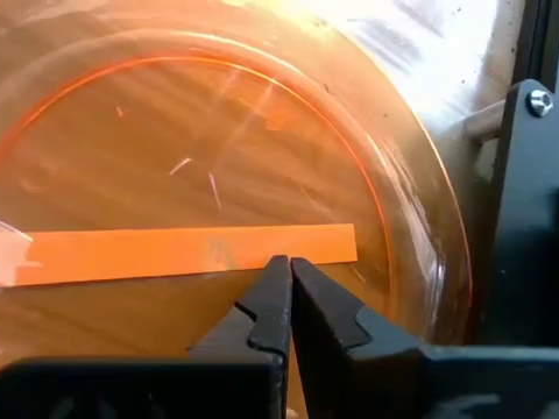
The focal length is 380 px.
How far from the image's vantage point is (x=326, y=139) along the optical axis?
125mm

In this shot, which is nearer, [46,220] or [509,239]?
[46,220]

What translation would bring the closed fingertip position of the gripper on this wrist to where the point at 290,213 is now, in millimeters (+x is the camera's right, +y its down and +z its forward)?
(1, -17, 6)

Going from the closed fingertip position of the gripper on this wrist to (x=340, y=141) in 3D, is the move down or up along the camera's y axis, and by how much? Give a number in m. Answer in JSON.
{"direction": "up", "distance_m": 0.041}

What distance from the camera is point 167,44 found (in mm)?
104

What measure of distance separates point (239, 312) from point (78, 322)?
0.043 m

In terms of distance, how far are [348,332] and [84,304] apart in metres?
0.062

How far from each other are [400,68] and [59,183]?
120mm

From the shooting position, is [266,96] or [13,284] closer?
[13,284]

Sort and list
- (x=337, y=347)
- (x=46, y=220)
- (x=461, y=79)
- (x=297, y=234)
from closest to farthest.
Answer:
(x=337, y=347), (x=46, y=220), (x=297, y=234), (x=461, y=79)

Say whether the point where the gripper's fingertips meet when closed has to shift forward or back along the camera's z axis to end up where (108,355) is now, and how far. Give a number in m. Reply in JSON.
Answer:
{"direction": "back", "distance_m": 0.022}

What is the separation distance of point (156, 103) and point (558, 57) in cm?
16.9

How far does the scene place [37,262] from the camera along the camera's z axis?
8.3 cm

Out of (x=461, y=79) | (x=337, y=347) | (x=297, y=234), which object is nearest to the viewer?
(x=337, y=347)

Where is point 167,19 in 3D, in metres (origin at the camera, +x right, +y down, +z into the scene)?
(-0.032, -0.054, 0.105)

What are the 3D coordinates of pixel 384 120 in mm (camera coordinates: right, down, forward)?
(37, -31, 137)

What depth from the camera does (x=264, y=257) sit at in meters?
0.109

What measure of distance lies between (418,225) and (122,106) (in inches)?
4.08

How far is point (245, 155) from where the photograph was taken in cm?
11.1

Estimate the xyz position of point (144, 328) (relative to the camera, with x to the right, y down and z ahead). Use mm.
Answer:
(-34, 30, 92)

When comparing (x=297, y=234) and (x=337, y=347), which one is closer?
(x=337, y=347)

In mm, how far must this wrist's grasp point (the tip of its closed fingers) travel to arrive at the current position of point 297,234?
13

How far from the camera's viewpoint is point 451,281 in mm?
139

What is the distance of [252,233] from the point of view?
10.9 cm

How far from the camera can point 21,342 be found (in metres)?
0.080

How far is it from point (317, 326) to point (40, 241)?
65mm

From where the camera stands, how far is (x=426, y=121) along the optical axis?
144 mm
